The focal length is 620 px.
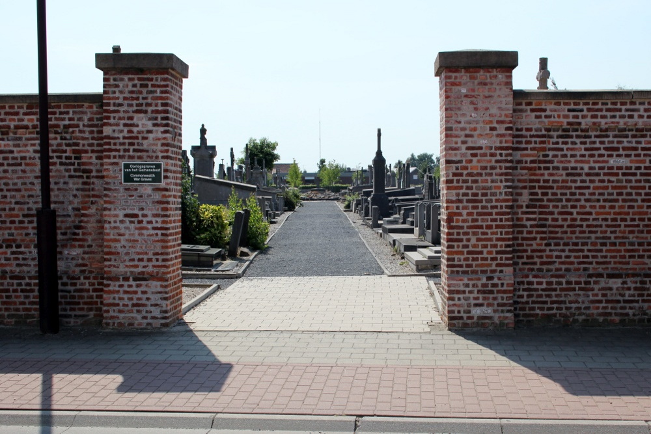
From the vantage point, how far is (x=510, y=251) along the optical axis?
24.8 ft

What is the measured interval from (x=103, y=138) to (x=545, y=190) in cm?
551

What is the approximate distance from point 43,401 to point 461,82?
5.55 metres

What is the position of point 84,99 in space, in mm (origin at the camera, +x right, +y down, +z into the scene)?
(-3025, -1478, 7836)

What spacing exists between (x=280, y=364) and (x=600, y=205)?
4428 mm

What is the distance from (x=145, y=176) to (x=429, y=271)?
6790 millimetres

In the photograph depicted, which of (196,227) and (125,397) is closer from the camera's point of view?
(125,397)

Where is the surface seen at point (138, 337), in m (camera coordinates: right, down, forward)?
(-2.23, 1.44, 7.48)

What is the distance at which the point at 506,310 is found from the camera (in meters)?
7.56

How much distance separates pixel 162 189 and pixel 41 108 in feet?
5.62

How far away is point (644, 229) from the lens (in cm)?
775

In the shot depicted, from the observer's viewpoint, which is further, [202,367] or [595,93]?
[595,93]

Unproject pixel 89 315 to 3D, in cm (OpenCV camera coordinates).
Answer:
(-302, 126, 801)

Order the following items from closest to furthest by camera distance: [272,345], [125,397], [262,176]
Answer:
[125,397] → [272,345] → [262,176]

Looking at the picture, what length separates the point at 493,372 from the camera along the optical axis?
19.6 ft

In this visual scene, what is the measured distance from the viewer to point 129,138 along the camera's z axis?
25.0 ft

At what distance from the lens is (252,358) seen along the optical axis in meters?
6.47

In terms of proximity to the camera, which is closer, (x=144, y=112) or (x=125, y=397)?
(x=125, y=397)

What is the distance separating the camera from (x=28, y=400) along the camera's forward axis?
17.6 ft

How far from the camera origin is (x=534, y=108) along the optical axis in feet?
25.1

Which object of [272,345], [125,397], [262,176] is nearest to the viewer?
[125,397]

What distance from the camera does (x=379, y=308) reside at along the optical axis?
9.00m

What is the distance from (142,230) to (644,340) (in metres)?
6.05
